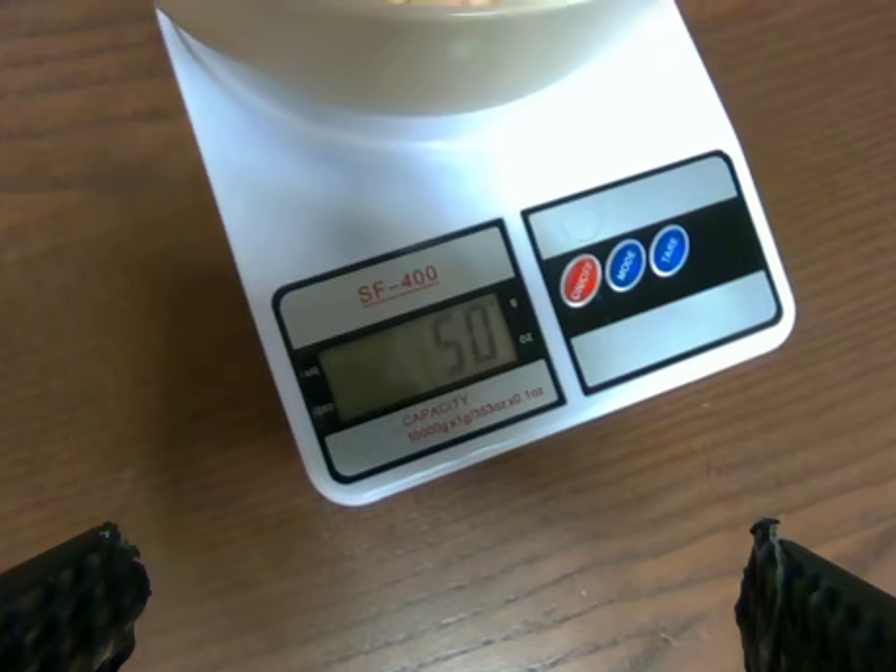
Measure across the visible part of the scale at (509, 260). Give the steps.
Physical span: about 14.6 cm
Edge pixels: (239, 266), (717, 99)
Span in the image = sqrt((717 - 239)^2 + (266 - 99)^2) = 506 px
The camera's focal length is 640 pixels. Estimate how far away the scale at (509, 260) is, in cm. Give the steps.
Depth = focal length * physical span / span in the image = 640 * 14.6 / 506 = 18.5 cm
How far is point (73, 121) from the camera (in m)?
0.193
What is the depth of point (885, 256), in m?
0.210
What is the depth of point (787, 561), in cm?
8.8
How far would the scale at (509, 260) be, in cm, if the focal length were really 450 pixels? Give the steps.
Depth = focal length * physical span / span in the image = 450 * 14.6 / 506 = 13.0 cm
